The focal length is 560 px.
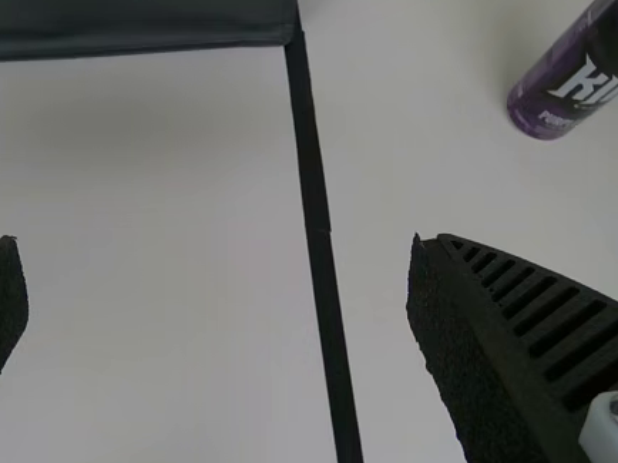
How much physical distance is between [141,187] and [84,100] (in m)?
0.090

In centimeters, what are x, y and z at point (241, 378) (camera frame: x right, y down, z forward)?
(-4.8, 10.2, 39.1)

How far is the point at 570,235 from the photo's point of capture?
1.487 feet

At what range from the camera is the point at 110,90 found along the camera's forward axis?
438 mm

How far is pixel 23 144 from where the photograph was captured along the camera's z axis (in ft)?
1.366

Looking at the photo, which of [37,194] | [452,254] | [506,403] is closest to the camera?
[506,403]

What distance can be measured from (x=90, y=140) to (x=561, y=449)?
0.421m

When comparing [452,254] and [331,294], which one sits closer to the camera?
[452,254]

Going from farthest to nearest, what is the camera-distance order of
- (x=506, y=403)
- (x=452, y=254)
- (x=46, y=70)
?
(x=46, y=70) → (x=452, y=254) → (x=506, y=403)

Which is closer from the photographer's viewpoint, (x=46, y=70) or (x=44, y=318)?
(x=44, y=318)

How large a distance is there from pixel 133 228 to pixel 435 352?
0.343m

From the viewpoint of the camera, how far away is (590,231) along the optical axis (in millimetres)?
457

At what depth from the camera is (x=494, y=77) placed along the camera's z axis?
485 mm

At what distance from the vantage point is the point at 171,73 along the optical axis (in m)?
0.449

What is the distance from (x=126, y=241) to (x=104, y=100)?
0.120 m

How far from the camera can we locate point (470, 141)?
466 mm

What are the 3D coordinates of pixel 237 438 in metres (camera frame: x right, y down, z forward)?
(-0.049, 0.140, 0.380)

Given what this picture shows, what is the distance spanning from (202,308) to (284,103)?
17.8 cm

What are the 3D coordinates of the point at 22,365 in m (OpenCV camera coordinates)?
(-0.199, 0.093, 0.373)

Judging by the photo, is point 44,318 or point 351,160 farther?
point 351,160

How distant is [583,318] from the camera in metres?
0.088

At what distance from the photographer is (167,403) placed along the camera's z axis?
1.247 feet

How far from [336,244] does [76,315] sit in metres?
0.197
